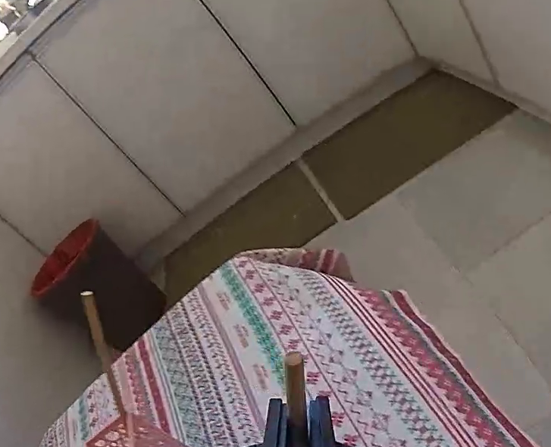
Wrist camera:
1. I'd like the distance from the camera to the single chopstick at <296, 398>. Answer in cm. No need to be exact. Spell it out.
Eleven centimetres.
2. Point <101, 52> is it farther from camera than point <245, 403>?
Yes.
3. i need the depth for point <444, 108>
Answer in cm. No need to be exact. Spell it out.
One hundred twelve centimetres.
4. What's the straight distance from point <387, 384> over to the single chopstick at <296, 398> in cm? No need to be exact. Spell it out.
Thirty centimetres.
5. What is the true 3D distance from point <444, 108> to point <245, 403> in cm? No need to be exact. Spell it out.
Ninety-four centimetres.
